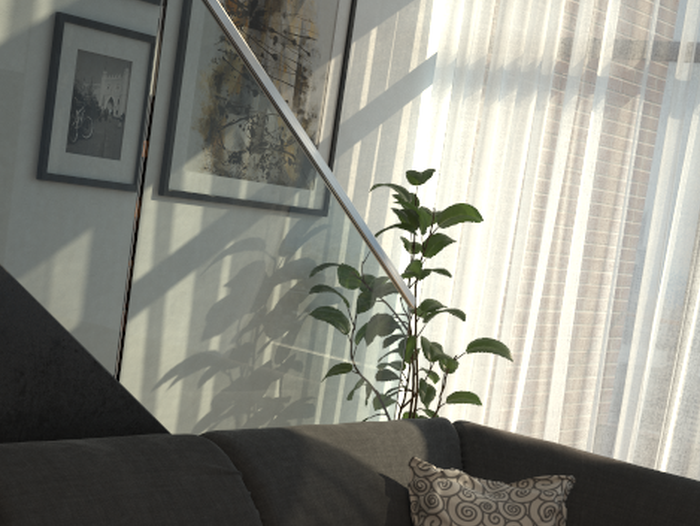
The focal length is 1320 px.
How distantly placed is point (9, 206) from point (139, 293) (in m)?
0.40

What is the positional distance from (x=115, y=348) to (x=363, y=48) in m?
2.60

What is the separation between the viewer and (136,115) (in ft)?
9.17

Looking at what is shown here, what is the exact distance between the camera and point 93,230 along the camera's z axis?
2.74m

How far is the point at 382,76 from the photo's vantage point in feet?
17.3

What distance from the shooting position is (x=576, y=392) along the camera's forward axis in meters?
5.04

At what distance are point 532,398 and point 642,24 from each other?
143 centimetres

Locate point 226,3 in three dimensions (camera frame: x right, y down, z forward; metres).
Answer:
(-0.42, -0.87, 4.54)

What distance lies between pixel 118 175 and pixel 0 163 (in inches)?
11.8

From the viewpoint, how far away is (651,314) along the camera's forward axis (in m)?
4.76

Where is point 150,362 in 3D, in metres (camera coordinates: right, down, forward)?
(-0.44, 0.22, 2.92)

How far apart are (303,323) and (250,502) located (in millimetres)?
721

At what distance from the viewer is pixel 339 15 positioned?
16.4ft

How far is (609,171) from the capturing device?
4.95 m

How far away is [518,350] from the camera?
17.2 feet

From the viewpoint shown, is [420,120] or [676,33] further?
[420,120]

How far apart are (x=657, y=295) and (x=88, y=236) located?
260cm

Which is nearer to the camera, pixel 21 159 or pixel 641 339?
pixel 21 159

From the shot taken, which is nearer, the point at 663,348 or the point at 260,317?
the point at 260,317

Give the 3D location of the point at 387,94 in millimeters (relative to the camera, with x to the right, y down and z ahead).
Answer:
(147, -663, 5324)

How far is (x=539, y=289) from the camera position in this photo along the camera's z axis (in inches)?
199

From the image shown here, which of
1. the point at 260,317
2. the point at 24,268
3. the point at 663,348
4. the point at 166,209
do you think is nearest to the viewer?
the point at 24,268

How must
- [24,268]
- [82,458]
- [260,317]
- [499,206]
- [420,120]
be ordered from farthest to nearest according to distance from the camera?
[420,120]
[499,206]
[260,317]
[24,268]
[82,458]
